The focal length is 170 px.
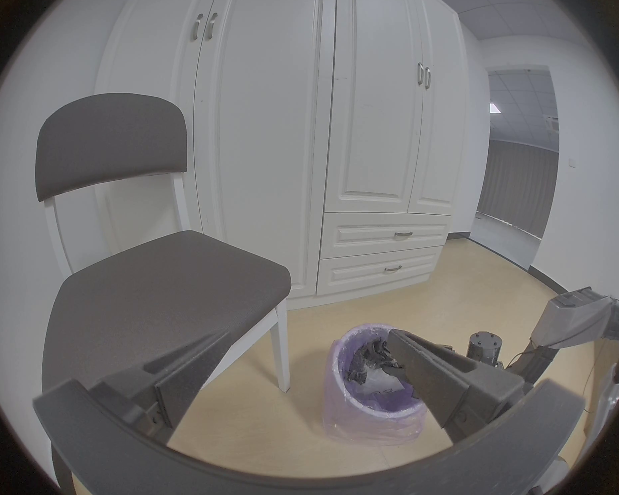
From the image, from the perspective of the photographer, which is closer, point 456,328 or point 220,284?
point 220,284

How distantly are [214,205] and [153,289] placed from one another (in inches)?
13.69

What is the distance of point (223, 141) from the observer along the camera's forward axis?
1.332 ft

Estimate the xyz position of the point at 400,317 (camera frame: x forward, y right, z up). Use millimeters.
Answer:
(729, 430, -329)

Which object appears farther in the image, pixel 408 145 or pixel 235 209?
pixel 408 145

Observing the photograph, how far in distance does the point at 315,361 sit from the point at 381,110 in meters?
0.90

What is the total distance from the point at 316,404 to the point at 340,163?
74.8cm

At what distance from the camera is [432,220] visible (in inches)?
29.92

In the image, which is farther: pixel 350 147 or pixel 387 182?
pixel 387 182

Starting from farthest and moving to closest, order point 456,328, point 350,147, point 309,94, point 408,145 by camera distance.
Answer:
1. point 456,328
2. point 408,145
3. point 350,147
4. point 309,94

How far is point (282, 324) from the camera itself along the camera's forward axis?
0.30 metres

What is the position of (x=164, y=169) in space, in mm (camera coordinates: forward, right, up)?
(327, -358, 193)

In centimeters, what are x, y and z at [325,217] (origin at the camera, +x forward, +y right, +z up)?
(59.6, 5.4, 10.3)

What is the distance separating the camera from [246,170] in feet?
1.51

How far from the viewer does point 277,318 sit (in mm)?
278

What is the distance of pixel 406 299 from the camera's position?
0.84m

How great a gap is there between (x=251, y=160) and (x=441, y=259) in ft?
5.32

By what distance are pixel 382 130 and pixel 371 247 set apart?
1.510 feet

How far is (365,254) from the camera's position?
0.72 meters

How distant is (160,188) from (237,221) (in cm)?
26.0

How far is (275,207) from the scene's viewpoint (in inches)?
21.00

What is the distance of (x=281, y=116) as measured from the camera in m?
0.42

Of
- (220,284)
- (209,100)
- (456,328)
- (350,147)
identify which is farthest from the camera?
(456,328)
